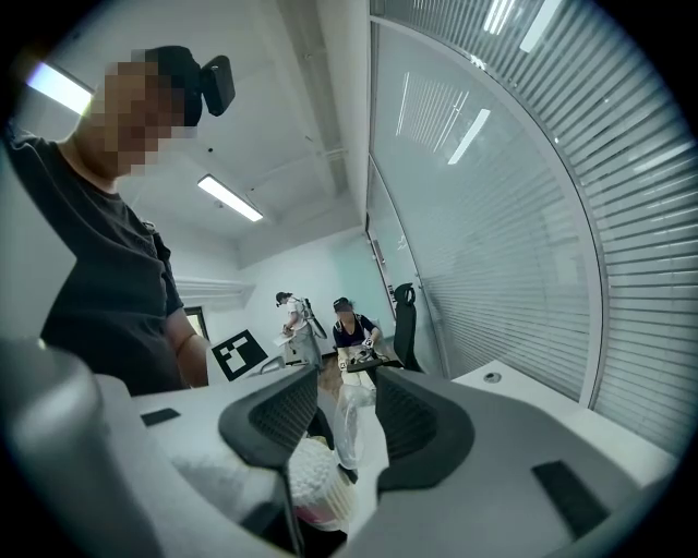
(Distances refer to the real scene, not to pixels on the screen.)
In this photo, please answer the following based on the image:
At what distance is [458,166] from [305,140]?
2.276 meters

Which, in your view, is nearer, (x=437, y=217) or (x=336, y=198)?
(x=437, y=217)

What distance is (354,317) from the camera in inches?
63.97

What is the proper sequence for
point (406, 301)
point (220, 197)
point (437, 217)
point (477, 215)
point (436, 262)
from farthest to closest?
point (220, 197)
point (406, 301)
point (436, 262)
point (437, 217)
point (477, 215)

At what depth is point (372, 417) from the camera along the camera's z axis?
0.463 meters

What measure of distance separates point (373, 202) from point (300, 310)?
180.5 centimetres

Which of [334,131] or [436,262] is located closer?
[436,262]

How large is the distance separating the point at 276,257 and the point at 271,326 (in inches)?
57.61

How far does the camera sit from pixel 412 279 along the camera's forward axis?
4.291 ft

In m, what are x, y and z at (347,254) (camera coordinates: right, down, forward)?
(-0.036, -0.548, 3.200)

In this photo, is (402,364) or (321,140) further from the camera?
(321,140)

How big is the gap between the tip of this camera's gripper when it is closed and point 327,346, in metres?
3.245

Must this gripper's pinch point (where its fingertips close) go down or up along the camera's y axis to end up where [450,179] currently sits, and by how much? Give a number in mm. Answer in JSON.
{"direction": "up", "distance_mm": 454}

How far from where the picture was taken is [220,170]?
1664 millimetres

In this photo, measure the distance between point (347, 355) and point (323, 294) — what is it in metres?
1.897

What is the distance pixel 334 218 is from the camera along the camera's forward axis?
328.8 centimetres

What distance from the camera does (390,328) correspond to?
9.927 feet

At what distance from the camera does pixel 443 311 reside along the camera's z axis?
94.4 cm

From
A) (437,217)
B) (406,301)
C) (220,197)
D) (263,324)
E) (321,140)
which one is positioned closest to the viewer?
(437,217)

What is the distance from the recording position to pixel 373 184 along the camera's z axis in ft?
5.045

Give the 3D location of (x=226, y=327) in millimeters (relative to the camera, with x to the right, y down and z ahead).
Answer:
(-2443, 900, 2767)

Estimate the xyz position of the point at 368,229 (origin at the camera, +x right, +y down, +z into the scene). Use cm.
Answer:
(36.7, -102.9, 309.4)

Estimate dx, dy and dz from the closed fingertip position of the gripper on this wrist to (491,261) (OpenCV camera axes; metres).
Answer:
(0.499, -0.127, 0.357)

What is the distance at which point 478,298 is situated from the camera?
22.99 inches

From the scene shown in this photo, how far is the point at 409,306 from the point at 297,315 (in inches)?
69.20

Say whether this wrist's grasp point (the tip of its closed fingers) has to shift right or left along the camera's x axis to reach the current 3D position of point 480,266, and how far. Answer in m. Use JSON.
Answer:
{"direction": "right", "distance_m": 0.506}

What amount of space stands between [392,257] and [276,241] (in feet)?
8.742
